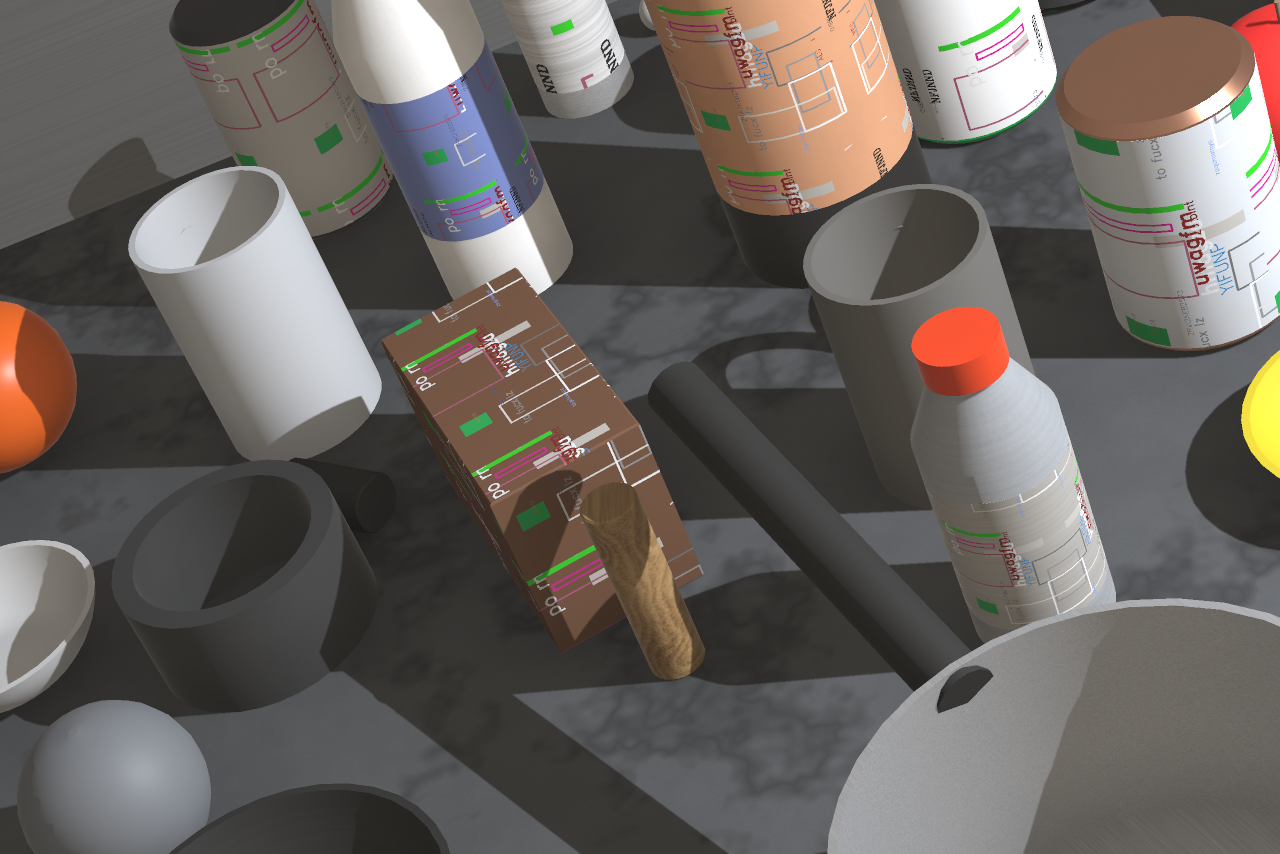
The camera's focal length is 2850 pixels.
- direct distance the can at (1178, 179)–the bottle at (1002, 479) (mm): 160
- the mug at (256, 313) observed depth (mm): 1180
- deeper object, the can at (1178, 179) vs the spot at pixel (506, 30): spot at pixel (506, 30)
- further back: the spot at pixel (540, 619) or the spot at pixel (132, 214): spot at pixel (132, 214)
